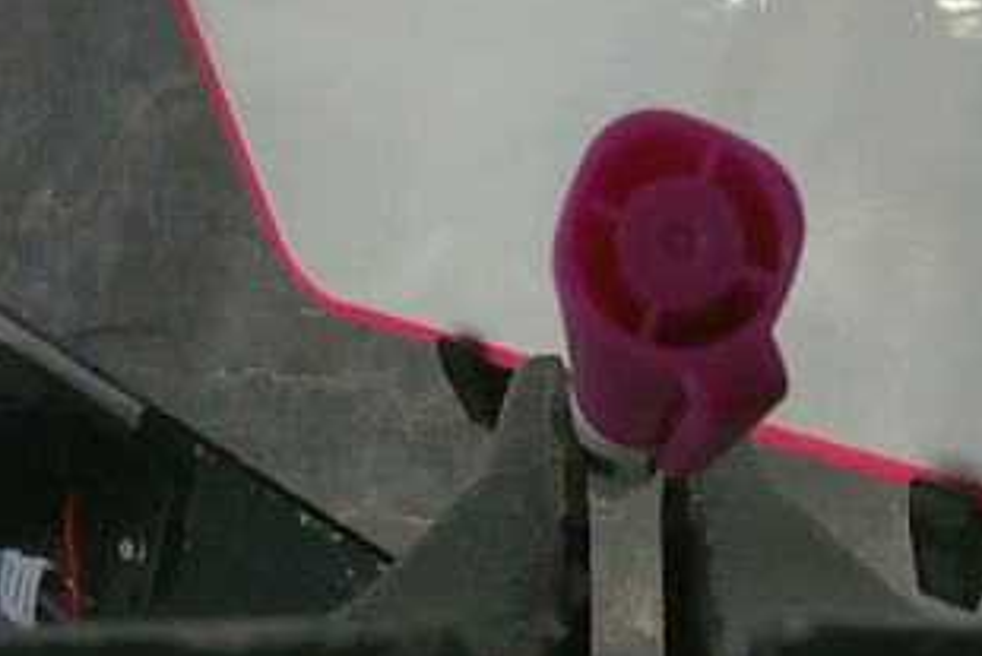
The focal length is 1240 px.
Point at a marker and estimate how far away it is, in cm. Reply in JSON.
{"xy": [679, 277], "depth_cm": 6.4}
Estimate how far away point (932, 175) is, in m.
0.216
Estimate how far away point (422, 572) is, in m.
0.087
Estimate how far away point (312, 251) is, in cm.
38.4
